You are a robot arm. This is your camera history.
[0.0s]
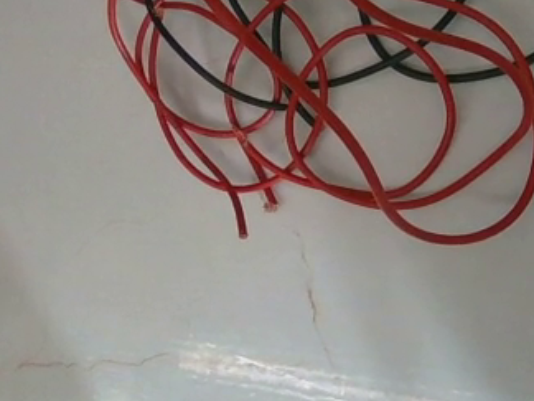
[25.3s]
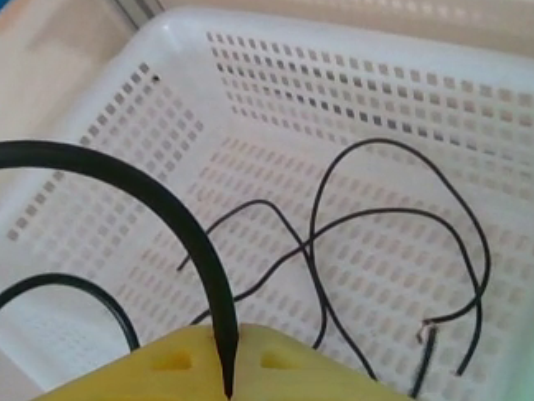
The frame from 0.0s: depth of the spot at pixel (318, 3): 25.3 cm
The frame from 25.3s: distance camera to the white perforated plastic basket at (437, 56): 35.9 cm
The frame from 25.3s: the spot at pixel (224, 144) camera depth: 52.4 cm
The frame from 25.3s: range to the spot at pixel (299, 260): 44.0 cm
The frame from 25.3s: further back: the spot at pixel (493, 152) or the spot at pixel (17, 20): The spot at pixel (17, 20)
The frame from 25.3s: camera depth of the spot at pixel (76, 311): 46.4 cm
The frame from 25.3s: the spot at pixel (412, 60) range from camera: 36.9 cm
